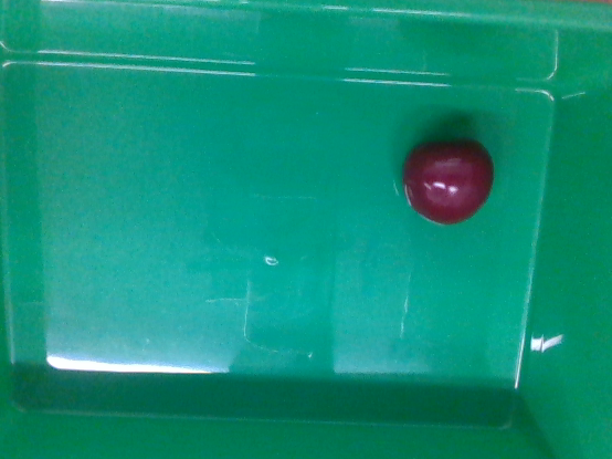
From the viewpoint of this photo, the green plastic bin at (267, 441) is 42.5 centimetres away.
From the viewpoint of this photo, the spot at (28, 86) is 40.5 centimetres away.
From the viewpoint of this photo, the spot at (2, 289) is 42.2 centimetres away.
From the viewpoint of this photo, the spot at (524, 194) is 43.4 centimetres away.
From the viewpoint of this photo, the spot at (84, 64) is 40.4 centimetres away.
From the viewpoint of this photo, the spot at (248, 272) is 43.5 centimetres away.
